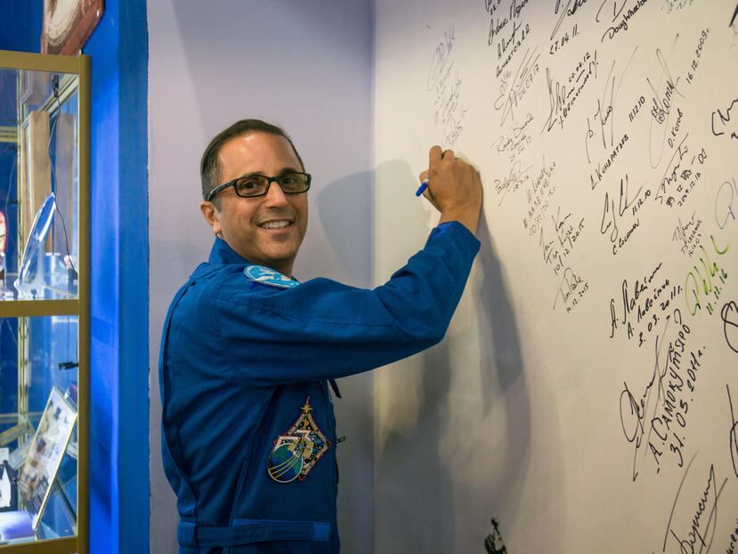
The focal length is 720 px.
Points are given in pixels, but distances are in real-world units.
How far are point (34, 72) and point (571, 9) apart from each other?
4.34ft

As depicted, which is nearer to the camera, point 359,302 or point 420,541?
point 359,302

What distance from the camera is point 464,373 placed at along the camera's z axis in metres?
1.52

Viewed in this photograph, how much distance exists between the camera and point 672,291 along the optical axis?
1026 millimetres

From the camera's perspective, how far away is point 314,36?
1.80 meters

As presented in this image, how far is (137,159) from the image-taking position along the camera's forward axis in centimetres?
160

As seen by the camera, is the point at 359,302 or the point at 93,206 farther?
the point at 93,206

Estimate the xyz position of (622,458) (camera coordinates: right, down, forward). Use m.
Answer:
(0.40, 0.28, 1.12)

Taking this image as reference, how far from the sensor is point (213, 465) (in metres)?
1.30

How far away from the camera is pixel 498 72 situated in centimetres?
139

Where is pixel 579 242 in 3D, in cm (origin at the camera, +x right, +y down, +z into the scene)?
(35, -6, 120)

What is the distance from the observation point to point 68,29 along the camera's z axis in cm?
217

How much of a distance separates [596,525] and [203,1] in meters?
1.37

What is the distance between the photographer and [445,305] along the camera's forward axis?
126 cm

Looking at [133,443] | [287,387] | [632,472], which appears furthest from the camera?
[133,443]

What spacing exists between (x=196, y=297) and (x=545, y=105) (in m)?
0.71

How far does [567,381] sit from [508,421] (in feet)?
0.64

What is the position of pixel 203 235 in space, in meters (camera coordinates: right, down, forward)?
(-0.38, -0.10, 1.66)

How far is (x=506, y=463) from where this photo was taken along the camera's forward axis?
4.55 feet

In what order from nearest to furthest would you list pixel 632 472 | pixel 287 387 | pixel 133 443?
1. pixel 632 472
2. pixel 287 387
3. pixel 133 443

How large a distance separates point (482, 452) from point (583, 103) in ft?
2.34

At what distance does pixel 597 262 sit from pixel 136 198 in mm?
1016

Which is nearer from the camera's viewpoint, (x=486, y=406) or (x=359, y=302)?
(x=359, y=302)
